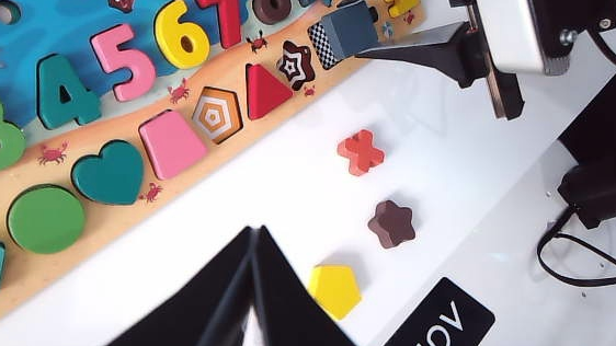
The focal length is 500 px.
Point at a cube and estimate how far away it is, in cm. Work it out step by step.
Position in the image: (354, 30)
Opposite edges: (341, 7), (359, 51)
Span in the image = √((359 - 341)² + (51 - 7)²) = 48 px
Physical span ≈ 3.1 cm
Depth = focal length × physical span / span in the image = 500 × 3.1 / 48 = 32.3 cm
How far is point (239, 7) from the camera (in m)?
0.323
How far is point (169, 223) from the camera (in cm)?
29.1
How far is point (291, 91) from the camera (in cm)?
33.8
